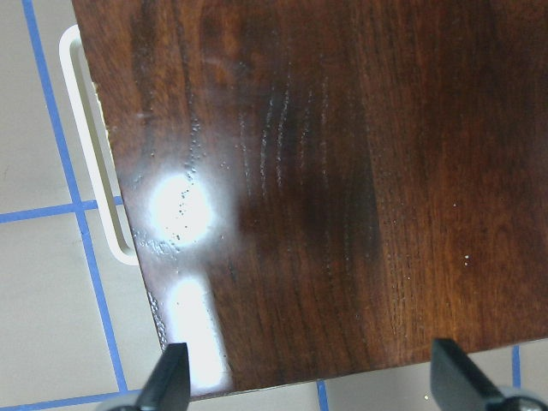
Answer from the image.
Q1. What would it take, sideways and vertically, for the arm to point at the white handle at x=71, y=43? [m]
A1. left 0.148, up 0.153

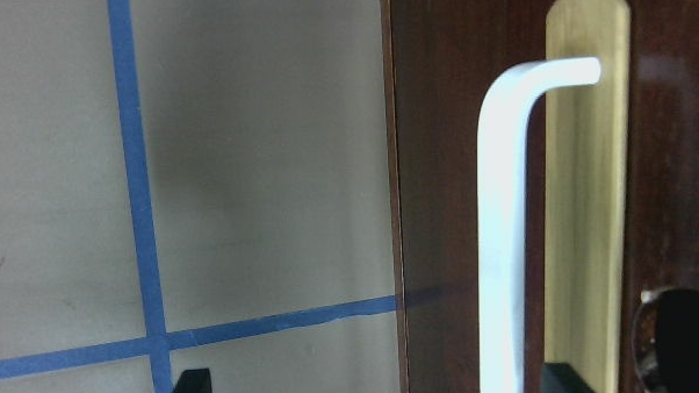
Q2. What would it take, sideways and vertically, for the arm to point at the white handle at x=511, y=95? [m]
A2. right 0.036, up 0.082

